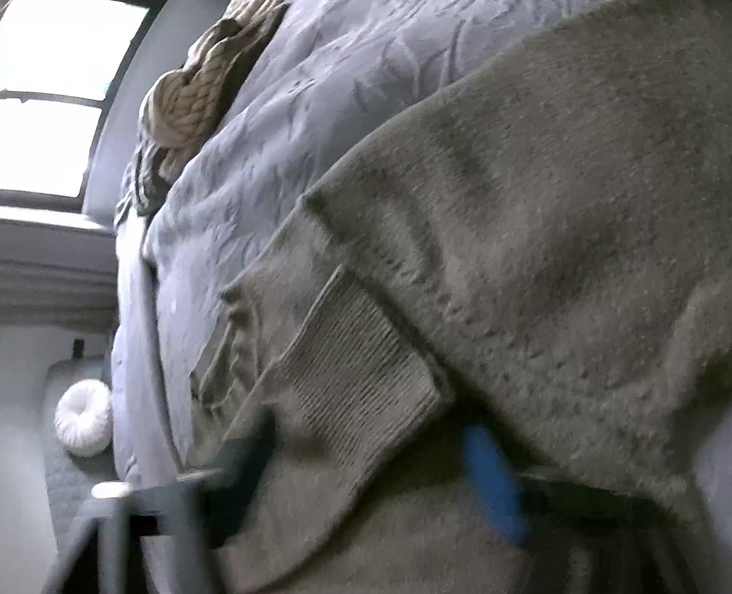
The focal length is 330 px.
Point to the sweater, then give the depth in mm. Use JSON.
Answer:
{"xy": [563, 203], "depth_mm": 82}

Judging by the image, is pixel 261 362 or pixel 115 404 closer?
pixel 261 362

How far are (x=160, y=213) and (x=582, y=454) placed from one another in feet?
1.721

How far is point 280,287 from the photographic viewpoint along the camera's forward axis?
7.21 inches

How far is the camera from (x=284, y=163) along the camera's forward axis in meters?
0.189

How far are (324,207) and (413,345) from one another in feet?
0.291

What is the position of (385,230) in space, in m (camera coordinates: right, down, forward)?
(0.009, -0.029, 0.141)

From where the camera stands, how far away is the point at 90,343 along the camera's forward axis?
158.0cm

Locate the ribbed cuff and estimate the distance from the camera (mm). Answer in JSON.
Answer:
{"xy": [357, 383], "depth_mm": 133}

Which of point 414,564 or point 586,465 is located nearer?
point 586,465

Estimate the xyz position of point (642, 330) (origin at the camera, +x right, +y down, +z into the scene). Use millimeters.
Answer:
(73, 7, 62)

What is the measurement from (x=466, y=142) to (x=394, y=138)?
0.123 feet

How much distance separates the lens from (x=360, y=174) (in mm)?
149

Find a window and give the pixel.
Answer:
[50, 92]

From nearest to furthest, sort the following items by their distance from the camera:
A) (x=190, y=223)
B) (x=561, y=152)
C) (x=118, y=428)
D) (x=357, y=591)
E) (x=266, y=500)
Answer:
(x=561, y=152) < (x=357, y=591) < (x=266, y=500) < (x=190, y=223) < (x=118, y=428)

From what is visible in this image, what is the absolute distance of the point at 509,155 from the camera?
3.78 inches

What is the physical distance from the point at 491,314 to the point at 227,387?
21.5cm

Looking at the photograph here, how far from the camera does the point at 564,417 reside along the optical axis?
7.6 centimetres

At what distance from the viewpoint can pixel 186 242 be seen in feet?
1.124

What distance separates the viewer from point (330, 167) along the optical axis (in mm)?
166
